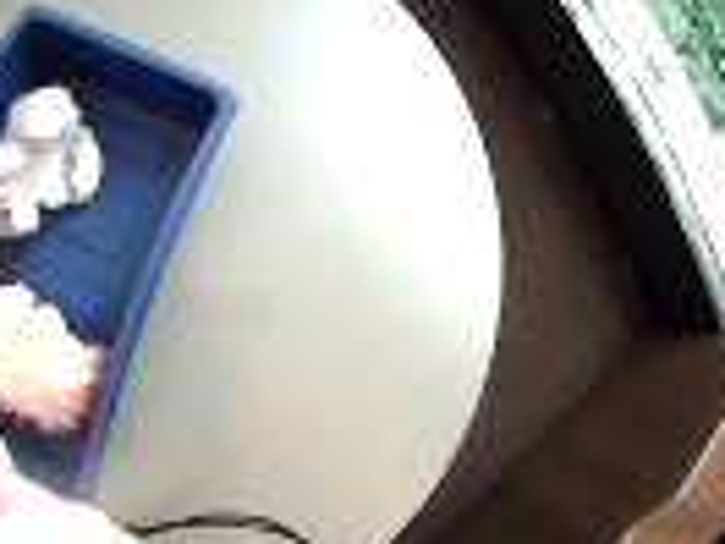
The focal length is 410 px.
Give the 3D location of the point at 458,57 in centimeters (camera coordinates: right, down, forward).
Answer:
(28.2, -65.6, 114.2)

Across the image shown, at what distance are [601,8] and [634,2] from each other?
26.0cm

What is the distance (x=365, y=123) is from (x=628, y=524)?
0.895 m

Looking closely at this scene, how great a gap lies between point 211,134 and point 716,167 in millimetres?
1527

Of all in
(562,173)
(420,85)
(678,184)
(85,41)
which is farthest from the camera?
(562,173)

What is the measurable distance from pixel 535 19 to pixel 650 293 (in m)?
1.029

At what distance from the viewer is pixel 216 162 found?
0.434 metres

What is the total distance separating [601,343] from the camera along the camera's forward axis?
3.900ft

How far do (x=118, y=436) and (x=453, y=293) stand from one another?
0.409m

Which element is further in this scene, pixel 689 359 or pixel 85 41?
pixel 689 359

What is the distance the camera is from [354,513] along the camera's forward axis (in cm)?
44.8

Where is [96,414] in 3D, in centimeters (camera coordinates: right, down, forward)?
(-21.0, 11.4, 29.2)

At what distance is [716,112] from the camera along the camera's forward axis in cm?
99.1

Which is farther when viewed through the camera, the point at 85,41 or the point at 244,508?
the point at 244,508

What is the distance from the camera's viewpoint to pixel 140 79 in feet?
1.139

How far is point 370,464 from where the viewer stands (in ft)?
1.508

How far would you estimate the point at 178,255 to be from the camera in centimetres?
41.8

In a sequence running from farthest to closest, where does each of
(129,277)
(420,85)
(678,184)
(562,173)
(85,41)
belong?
(562,173), (678,184), (420,85), (129,277), (85,41)

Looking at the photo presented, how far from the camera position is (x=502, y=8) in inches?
43.49

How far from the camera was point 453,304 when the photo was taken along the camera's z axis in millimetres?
505

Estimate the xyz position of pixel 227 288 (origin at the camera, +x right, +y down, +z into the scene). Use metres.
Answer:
(-0.141, 0.019, 0.431)

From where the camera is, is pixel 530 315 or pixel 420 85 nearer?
pixel 420 85

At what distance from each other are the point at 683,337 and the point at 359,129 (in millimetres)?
1256
